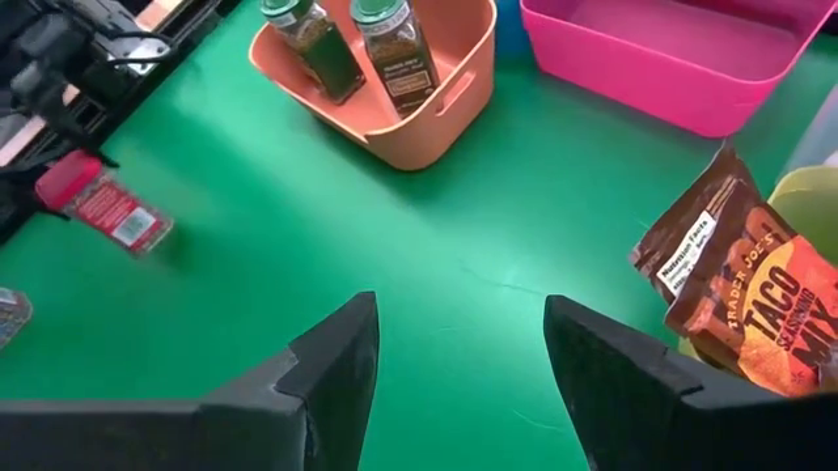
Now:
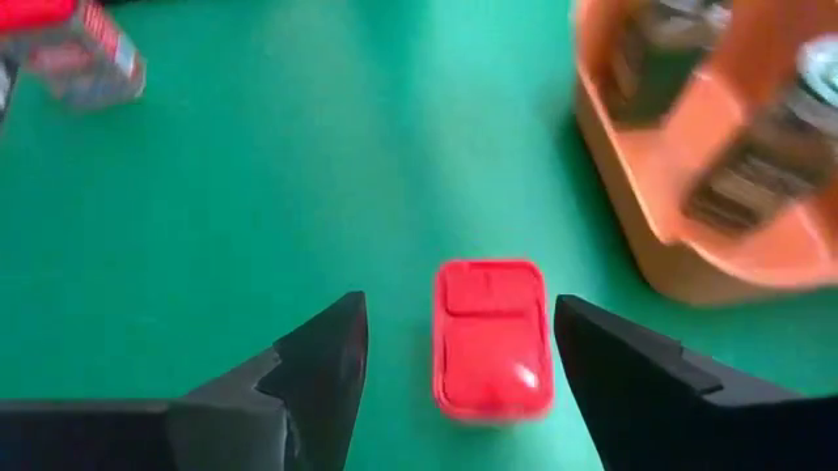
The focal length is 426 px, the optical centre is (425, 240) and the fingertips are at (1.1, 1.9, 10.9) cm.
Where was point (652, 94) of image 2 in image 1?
[335, 71]
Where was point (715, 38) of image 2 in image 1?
[327, 21]
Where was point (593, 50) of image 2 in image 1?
[285, 73]
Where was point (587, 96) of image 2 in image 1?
[299, 100]
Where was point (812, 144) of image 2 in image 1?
[390, 42]
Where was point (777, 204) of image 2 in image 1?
[422, 78]
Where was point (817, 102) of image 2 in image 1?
[368, 24]
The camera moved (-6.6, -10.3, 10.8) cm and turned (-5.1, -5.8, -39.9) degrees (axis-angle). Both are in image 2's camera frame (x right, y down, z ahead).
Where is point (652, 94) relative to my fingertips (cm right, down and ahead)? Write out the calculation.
Same point in image 1: (335, 71)
Lens distortion: small
Corrected for the turn = (335, 71) rotated by (5.1, 5.8, 39.9) degrees = (520, 24)
Parallax in x = 520 − 652 = -132 px
Pixels from centre = 520 − 425 = 95 px
Depth = (focal length × move right − pixels from centre × move ahead) / parallax = (426 × (-6.6) − 95 × 10.8) / (-132) = (-2811.6 − 1026) / (-132) = -3837.6 / (-132) = 29.1 cm
Right of the camera ≈ 15.7 cm
Down from the camera ≈ -10.0 cm
From the fingertips = (right, down, depth) − fingertips = (15.7, -10.0, 29.1) − (1.1, 1.9, 10.9) = (14.6, -11.9, 18.2) cm
Between the fingers? no
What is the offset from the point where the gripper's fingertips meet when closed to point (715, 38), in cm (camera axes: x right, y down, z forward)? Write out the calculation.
Same point in image 1: (327, 21)
Lens distortion: small
Corrected for the turn = (327, 21) rotated by (5.1, 5.8, 39.9) degrees = (548, -25)
Parallax in x = 548 − 715 = -167 px
Pixels from centre = 548 − 425 = 123 px
Depth = (focal length × move right − pixels from centre × move ahead) / parallax = (426 × (-6.6) − 123 × 10.8) / (-167) = (-2811.6 − 1328.4) / (-167) = -4140 / (-167) = 24.8 cm
Right of the camera ≈ 17.1 cm
Down from the camera ≈ -11.9 cm
From the fingertips = (right, down, depth) − fingertips = (17.1, -11.9, 24.8) − (1.1, 1.9, 10.9) = (16.0, -13.8, 13.9) cm
Between the fingers? no
